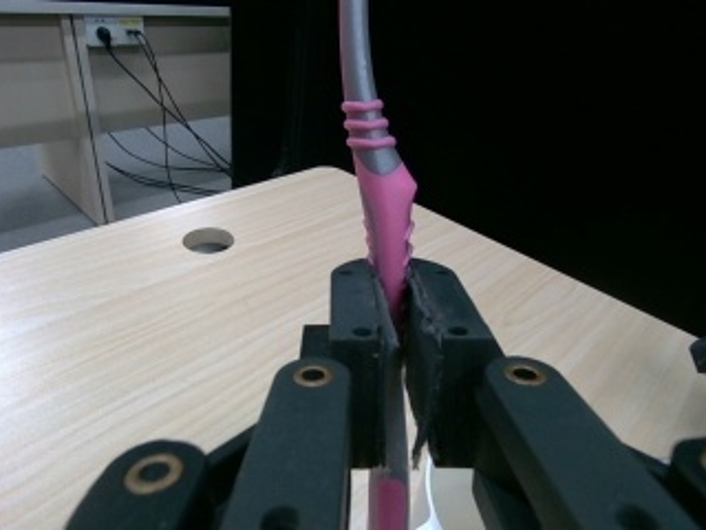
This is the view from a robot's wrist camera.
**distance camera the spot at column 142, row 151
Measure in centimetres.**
~219.8 cm

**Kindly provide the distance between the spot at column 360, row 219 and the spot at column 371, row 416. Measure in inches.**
~19.0 in

